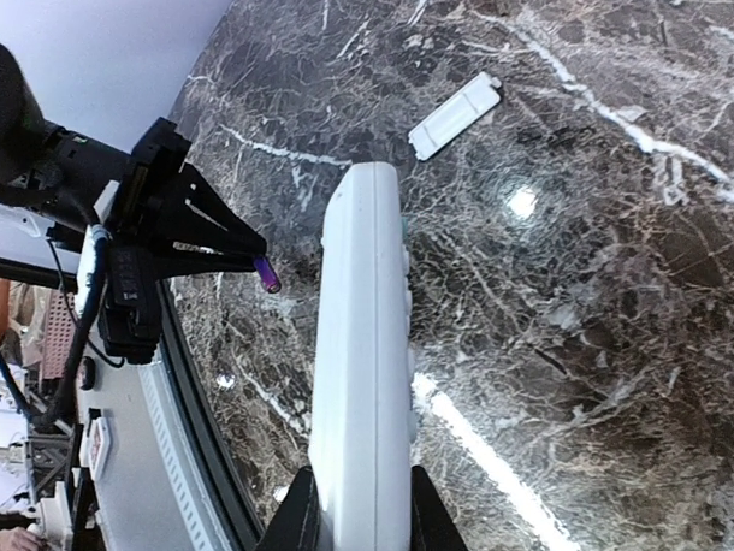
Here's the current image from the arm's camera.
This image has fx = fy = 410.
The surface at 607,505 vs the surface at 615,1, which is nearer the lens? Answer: The surface at 607,505
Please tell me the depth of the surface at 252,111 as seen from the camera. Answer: 15 in
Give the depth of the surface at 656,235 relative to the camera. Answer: 5 in
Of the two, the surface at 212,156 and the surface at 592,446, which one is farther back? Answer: The surface at 212,156
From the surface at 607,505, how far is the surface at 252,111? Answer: 16 in
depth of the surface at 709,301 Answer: 5 in
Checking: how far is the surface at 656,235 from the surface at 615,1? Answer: 5 in
